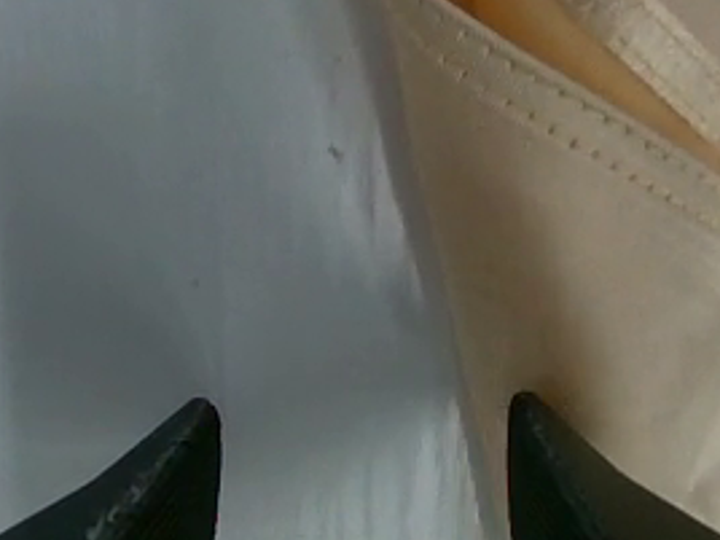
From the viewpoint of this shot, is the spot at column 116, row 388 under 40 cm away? yes
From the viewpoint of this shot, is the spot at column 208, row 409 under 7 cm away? no
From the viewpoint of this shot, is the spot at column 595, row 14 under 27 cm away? yes
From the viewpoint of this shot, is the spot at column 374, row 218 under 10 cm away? no
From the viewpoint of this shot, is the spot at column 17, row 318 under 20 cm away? yes
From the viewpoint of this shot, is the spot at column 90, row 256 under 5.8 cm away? no
